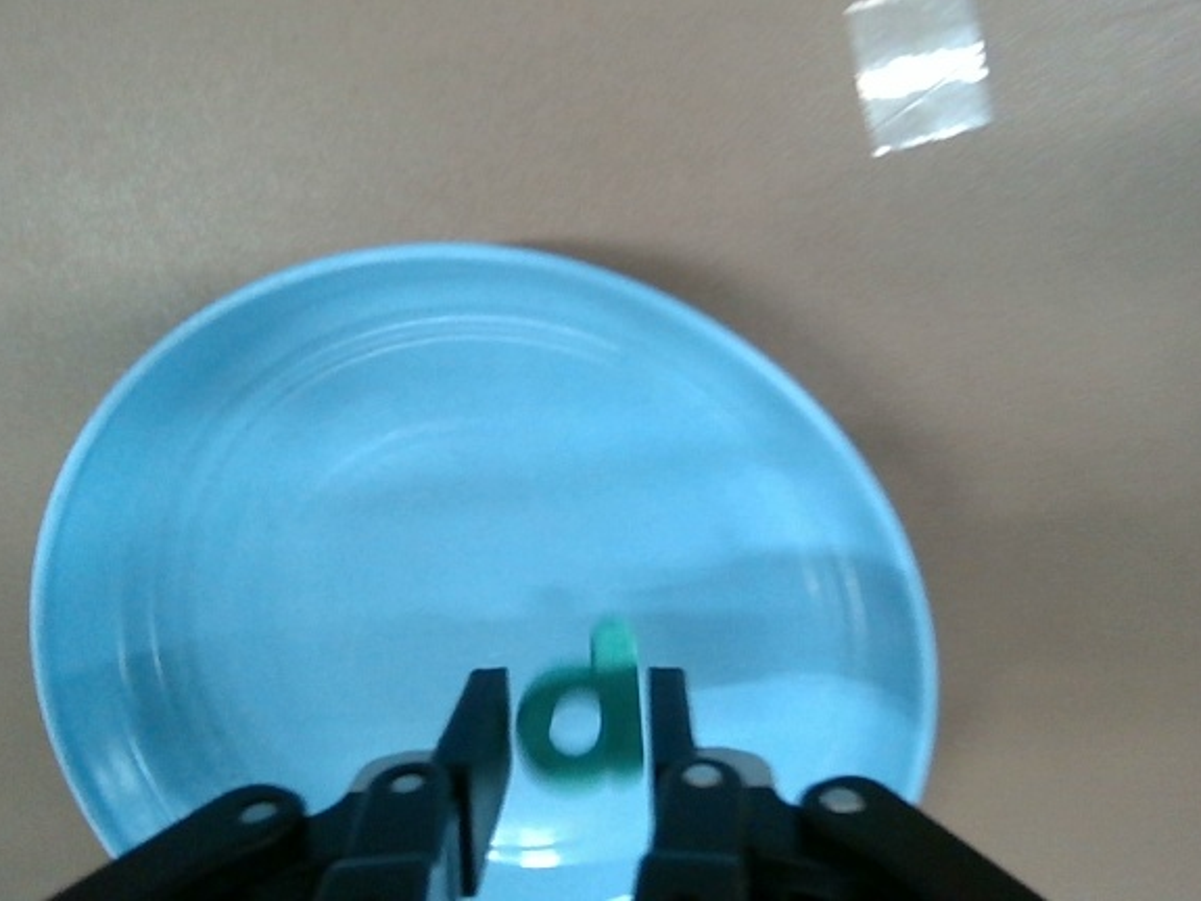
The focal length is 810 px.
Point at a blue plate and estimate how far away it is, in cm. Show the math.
Pixel: (393, 473)
Endpoints: (35, 564), (888, 506)
Apparent size = √((888 - 35)² + (564 - 506)²) = 855 px
Physical size ≈ 17.9 cm
Depth = focal length × physical size / apparent size = 810 × 17.9 / 855 = 17.0 cm
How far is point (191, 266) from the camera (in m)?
0.18
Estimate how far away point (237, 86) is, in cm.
17.3
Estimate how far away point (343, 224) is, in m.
0.18
